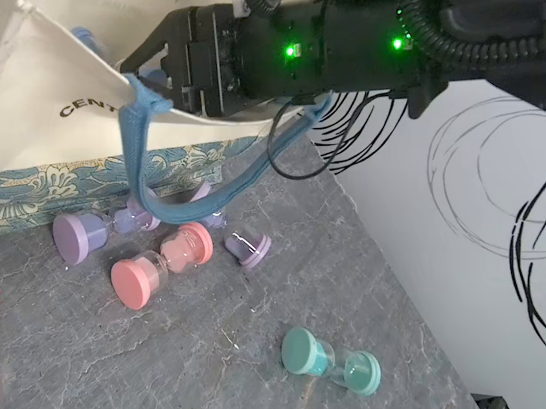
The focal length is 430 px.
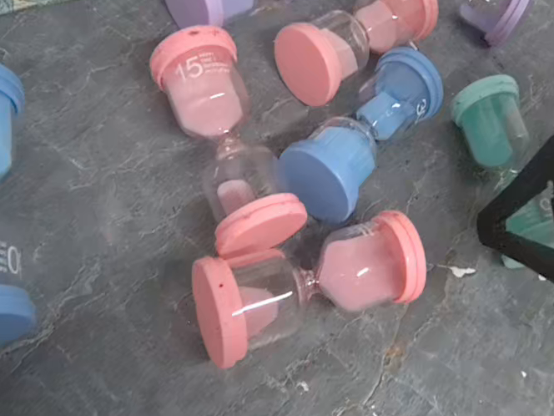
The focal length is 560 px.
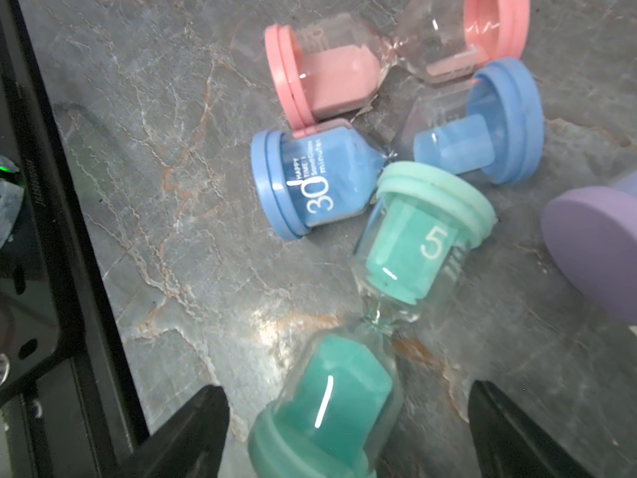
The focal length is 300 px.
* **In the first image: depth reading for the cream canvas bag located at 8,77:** 202 millimetres
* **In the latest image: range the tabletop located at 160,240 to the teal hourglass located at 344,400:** 123 millimetres
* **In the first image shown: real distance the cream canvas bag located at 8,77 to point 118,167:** 160 millimetres
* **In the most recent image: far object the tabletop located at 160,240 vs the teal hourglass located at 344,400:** the tabletop
